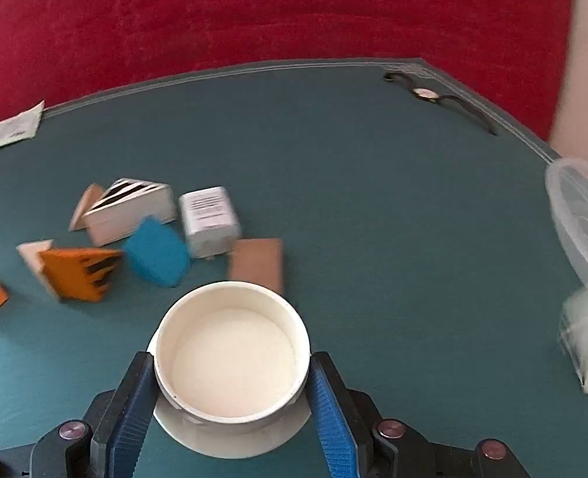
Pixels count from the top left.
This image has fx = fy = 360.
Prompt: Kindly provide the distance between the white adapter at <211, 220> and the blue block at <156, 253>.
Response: 3.8 centimeters

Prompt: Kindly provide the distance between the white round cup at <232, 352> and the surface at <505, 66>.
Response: 81.7 centimeters

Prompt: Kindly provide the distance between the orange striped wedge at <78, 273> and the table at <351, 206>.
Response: 18.5 centimeters

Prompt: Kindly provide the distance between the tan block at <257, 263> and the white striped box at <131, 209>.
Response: 9.3 centimeters

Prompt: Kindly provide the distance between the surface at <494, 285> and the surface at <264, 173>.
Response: 19.1 centimeters

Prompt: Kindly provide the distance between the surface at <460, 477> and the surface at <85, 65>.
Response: 59.1 centimeters

